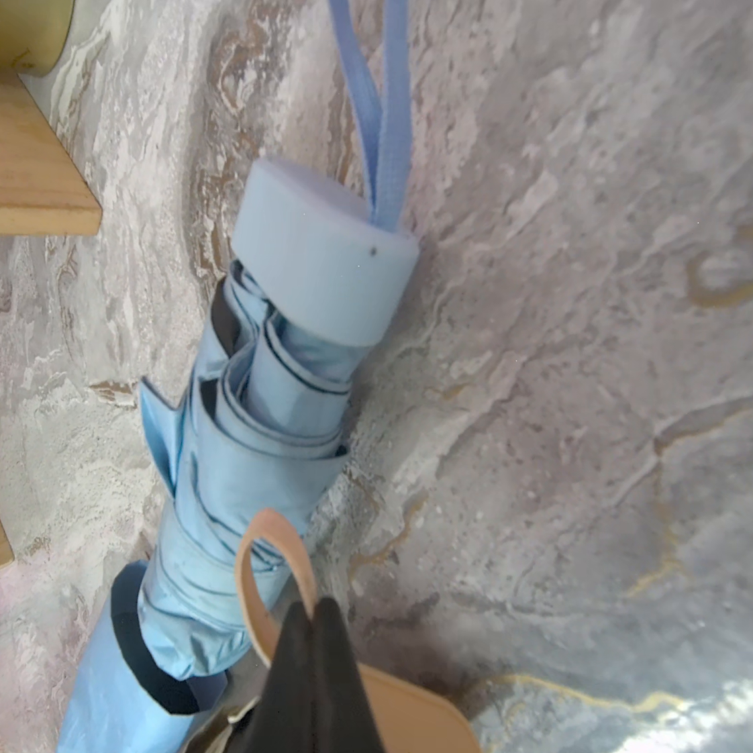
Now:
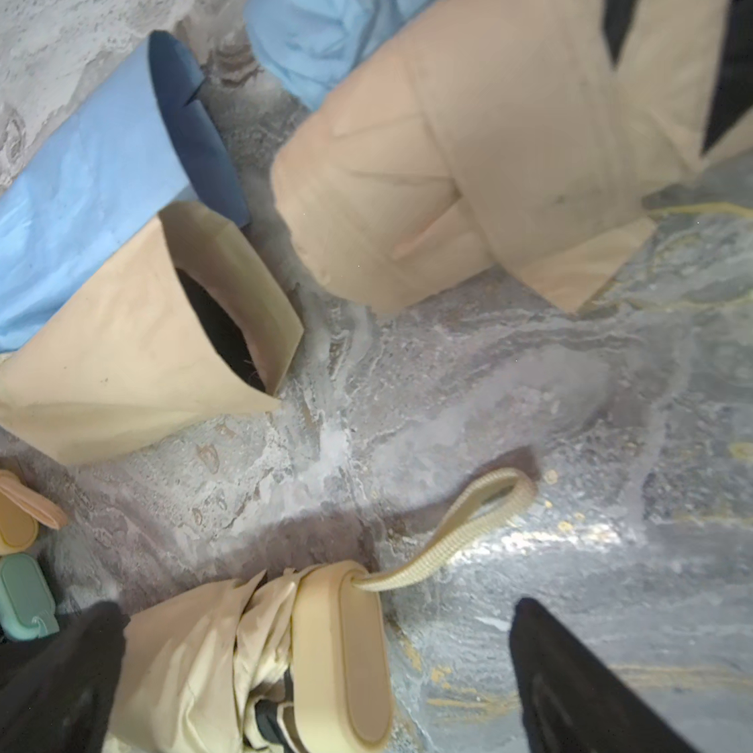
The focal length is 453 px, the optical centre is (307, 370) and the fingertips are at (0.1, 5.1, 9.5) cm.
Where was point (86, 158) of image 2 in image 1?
[99, 688]
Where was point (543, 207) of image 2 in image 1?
out of view
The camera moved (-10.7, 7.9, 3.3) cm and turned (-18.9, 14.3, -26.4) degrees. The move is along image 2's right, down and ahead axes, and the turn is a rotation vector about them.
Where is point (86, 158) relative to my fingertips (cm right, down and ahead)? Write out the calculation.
Match in image 1: (99, 688)
Lens distortion: small, but non-square pixels can throw off triangulation
Depth by eye: about 17.6 cm
Right of the camera: about -8.6 cm
Down from the camera: about -7.7 cm
Offset = (right, down, depth) - fingertips = (-8.6, -7.7, 17.6) - (0.1, 5.1, 9.5) = (-8.7, -12.8, 8.1) cm
Is that point where the fingertips would close? no
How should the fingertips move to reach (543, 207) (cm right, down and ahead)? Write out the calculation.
Match in image 1: out of view, so can't triangulate
Depth by eye: about 9.9 cm
Right of the camera: about 5.1 cm
Down from the camera: about -3.3 cm
Offset = (right, down, depth) - fingertips = (5.1, -3.3, 9.9) - (0.1, 5.1, 9.5) = (5.0, -8.4, 0.4) cm
Is that point where the fingertips would close? no
